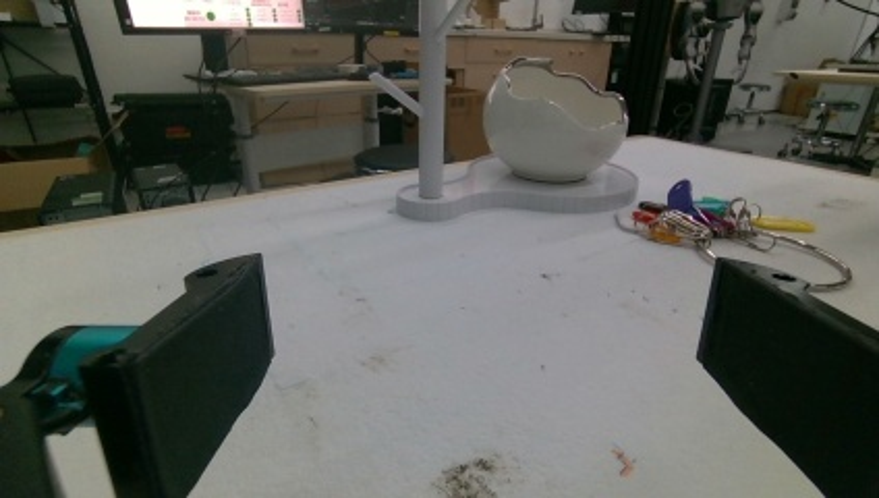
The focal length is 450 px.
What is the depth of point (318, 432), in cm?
16.3
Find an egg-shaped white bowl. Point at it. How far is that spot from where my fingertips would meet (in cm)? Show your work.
Where the fingertips would meet: at (480, 274), depth ≈ 11.2 cm
Egg-shaped white bowl: at (556, 121), depth ≈ 37.6 cm
Forward = object depth − fingertip depth = 37.6 − 11.2 = 26.4 cm
Right of the fingertips ≈ 8.9 cm
Down from the fingertips ≈ -11.2 cm
Total distance = √(forward² + right² + down²) = √(26.4² + 8.9² + (-11.2)²) = 30.0 cm
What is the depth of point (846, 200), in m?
0.437
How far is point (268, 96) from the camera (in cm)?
131.5
